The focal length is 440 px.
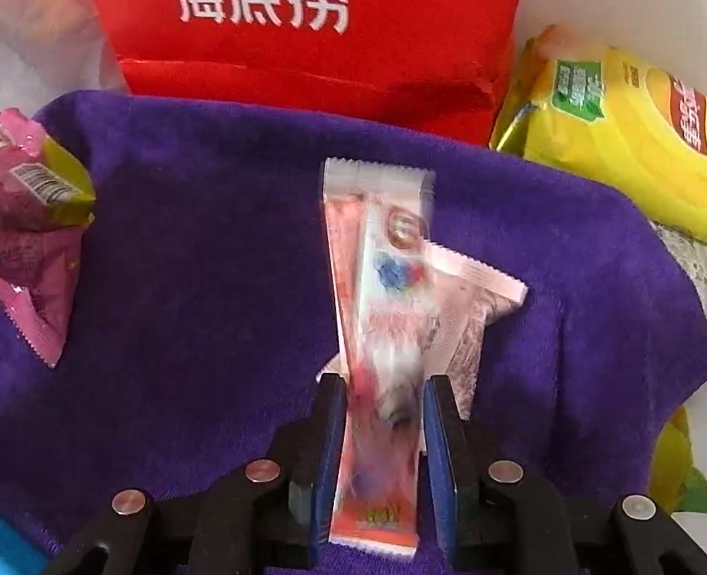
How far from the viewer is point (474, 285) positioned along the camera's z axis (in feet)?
0.504

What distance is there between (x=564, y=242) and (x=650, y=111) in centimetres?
9.7

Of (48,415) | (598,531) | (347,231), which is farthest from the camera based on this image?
(48,415)

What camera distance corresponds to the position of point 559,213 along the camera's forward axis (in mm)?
167

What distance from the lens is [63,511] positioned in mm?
133

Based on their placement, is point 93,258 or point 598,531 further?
point 93,258

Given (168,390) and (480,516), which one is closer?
(480,516)

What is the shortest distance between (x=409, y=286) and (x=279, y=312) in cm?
6.6

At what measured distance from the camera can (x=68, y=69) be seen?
0.733 feet

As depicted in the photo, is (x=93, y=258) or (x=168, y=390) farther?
(x=93, y=258)

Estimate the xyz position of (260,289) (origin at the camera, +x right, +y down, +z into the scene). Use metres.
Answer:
(-0.039, 0.001, 0.183)

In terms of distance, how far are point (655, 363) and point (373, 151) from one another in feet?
0.481

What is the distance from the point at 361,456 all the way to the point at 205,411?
67 millimetres

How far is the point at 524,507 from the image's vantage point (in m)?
0.066

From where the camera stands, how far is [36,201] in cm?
14.9

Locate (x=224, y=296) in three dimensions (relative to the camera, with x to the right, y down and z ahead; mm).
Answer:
(-55, 4, 182)

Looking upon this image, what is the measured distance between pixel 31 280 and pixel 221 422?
10.5 cm

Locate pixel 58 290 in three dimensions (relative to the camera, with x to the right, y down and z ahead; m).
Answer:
(-0.135, 0.002, 0.168)

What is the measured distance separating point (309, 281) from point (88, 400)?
11.2 cm

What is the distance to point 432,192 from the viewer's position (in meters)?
0.185

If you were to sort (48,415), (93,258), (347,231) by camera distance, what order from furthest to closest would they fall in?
1. (93,258)
2. (48,415)
3. (347,231)

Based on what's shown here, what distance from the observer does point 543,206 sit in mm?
169

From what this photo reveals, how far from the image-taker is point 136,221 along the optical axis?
207 millimetres
